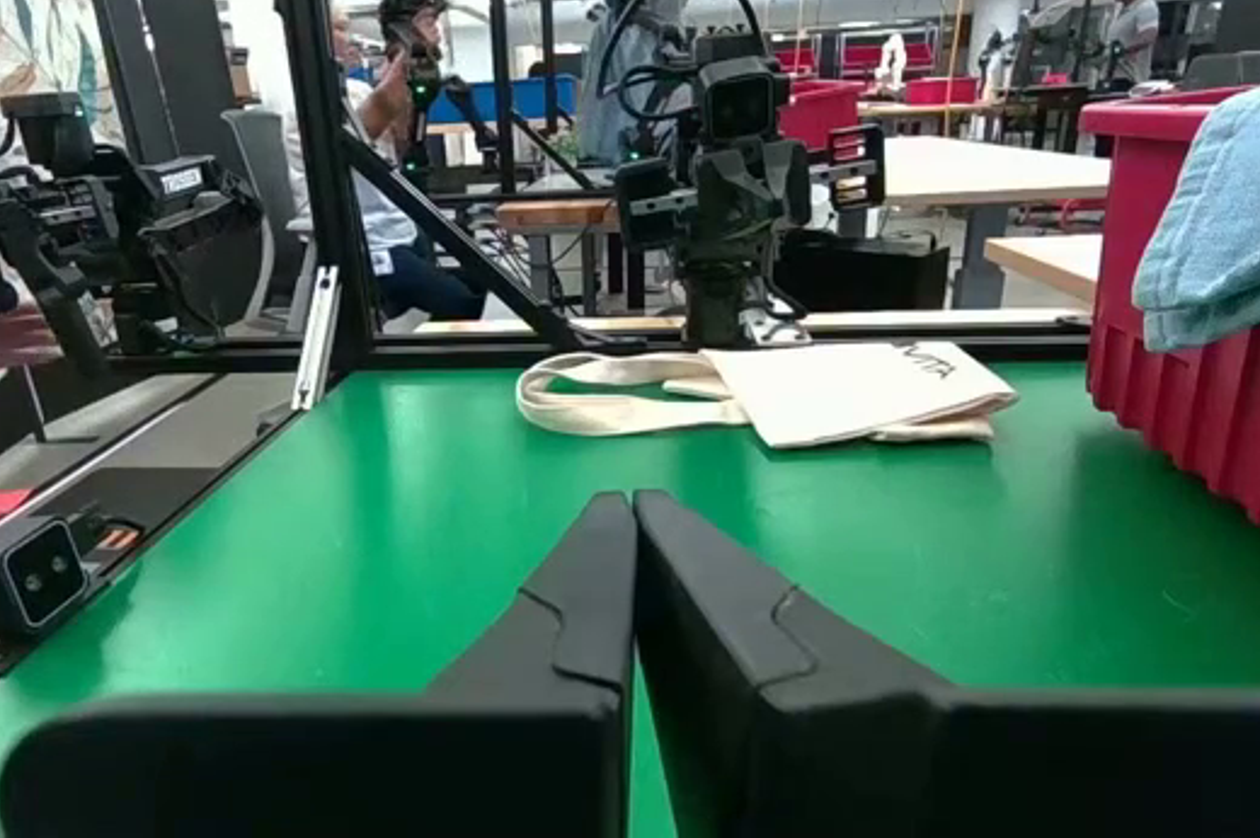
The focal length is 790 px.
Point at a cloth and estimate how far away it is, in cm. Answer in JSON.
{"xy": [1229, 265], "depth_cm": 35.4}
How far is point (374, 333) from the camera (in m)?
0.813
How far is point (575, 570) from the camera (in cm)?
7.8
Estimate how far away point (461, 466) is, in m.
0.577
